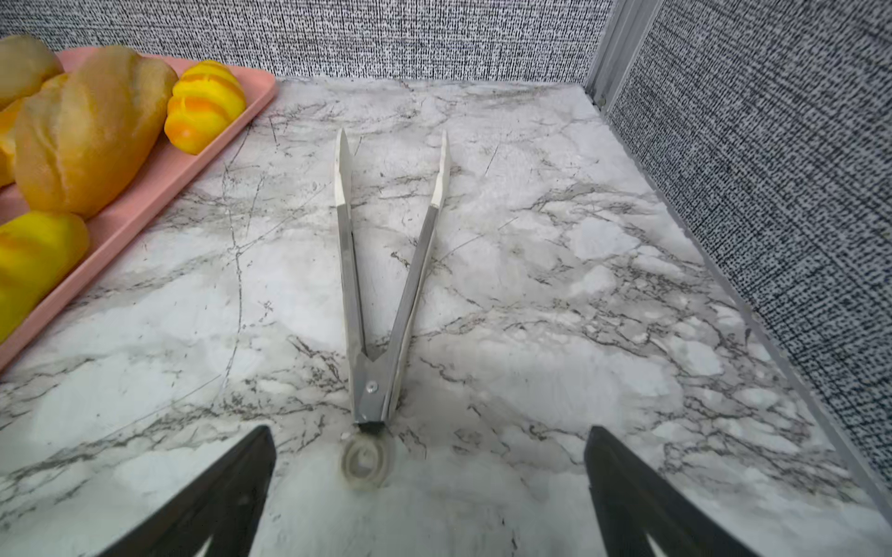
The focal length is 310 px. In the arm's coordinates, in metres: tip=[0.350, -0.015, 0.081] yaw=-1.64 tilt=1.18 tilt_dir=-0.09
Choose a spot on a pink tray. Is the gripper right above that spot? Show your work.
Pink tray: pixel (168, 171)
Spot straight below the gripper: (423, 484)
Offset right in the picture: about -0.220 m
Offset up in the picture: about 0.210 m
Picture right, in the arm's axes = (cos(yaw), sin(yaw)) = (cos(-1.64), sin(-1.64)) = (-0.069, -0.998)
Picture up, in the arm's axes = (-sin(yaw), cos(yaw)) = (0.998, -0.069)
Move = offset right * picture right + offset up * picture up = -0.220 * (-0.069, -0.998) + 0.210 * (0.998, -0.069) = (0.225, 0.205) m
New position = tip + move = (0.350, -0.015) + (0.225, 0.205) = (0.575, 0.190) m
Length of the move = sqrt(0.225^2 + 0.205^2) = 0.304 m
Lined up (within 0.02 m)? 0.304 >= 0.02, so no
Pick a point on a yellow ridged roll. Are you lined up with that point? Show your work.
Yellow ridged roll: pixel (206, 103)
Spot straight below the gripper: (423, 484)
Offset right in the picture: about -0.198 m
Offset up in the picture: about 0.263 m
Picture right, in the arm's axes = (cos(yaw), sin(yaw)) = (cos(-1.64), sin(-1.64)) = (-0.069, -0.998)
Picture up, in the arm's axes = (-sin(yaw), cos(yaw)) = (0.998, -0.069)
Move = offset right * picture right + offset up * picture up = -0.198 * (-0.069, -0.998) + 0.263 * (0.998, -0.069) = (0.276, 0.179) m
New position = tip + move = (0.350, -0.015) + (0.276, 0.179) = (0.626, 0.164) m
Length of the move = sqrt(0.276^2 + 0.179^2) = 0.329 m
Lined up (within 0.02 m)? 0.329 >= 0.02, so no
